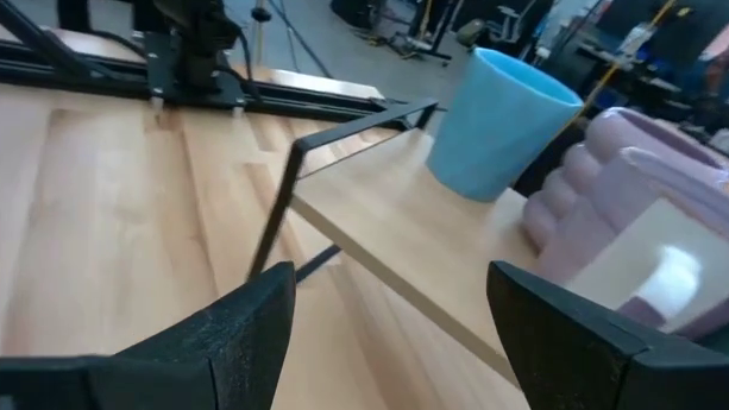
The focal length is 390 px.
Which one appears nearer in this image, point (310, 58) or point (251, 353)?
point (251, 353)

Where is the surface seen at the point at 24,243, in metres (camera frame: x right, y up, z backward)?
(-0.273, -0.031, -0.303)

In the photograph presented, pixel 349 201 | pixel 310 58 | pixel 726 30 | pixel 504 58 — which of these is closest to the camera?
pixel 349 201

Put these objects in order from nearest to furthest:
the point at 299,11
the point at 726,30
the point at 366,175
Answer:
1. the point at 366,175
2. the point at 726,30
3. the point at 299,11

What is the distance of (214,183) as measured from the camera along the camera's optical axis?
439 millimetres

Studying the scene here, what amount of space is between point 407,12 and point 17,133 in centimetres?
514.7

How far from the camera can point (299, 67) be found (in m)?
3.02

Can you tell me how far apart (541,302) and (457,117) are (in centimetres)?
23.9

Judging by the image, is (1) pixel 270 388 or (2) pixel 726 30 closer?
(1) pixel 270 388

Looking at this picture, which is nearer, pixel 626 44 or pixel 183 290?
pixel 183 290

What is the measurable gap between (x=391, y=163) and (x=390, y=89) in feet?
10.11

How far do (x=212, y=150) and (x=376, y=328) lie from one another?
30.2 centimetres

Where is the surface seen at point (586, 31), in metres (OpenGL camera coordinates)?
(1.607, 1.253, -2.793)

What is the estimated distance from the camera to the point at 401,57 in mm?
4229

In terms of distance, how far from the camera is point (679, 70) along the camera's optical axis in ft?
7.61

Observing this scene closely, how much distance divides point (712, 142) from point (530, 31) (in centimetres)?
333.5

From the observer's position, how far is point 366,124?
0.27 metres

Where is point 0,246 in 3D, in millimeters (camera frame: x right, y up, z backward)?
(-283, -32, -293)

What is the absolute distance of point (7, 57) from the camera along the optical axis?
0.44 metres

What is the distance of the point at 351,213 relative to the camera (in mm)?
246

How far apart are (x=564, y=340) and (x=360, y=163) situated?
234mm

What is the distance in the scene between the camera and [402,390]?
12.91 inches

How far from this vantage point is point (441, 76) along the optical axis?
166.40 inches
